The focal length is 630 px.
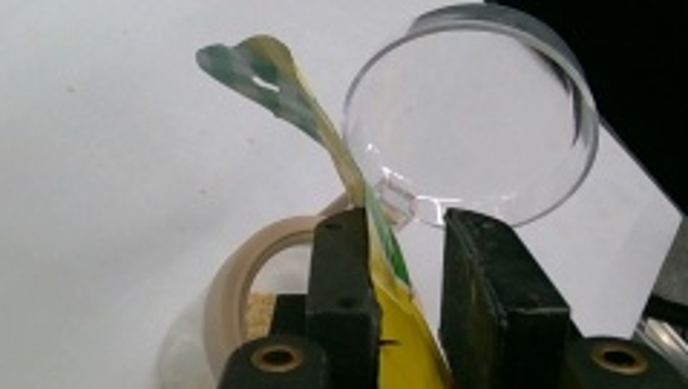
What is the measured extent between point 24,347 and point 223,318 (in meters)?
0.11

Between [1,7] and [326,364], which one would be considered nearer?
[326,364]

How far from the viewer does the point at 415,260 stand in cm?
35.3

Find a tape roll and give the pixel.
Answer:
[257, 283]

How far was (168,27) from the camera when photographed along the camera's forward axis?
34.5 cm

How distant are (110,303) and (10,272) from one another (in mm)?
42

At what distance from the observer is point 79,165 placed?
0.29 meters

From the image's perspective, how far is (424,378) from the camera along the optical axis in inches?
3.49

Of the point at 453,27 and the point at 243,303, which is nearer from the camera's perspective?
the point at 453,27

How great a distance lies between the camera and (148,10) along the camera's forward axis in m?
0.34

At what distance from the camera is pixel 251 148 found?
0.34 metres

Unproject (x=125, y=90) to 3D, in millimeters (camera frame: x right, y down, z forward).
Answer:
(-109, -51, 317)

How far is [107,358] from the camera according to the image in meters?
0.26

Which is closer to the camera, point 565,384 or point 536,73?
point 565,384

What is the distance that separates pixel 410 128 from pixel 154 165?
14.9 centimetres

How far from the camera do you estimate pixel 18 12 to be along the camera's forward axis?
0.31 m

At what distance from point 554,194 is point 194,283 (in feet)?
0.55

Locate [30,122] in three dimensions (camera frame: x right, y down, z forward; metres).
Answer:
(-0.143, -0.032, 0.288)
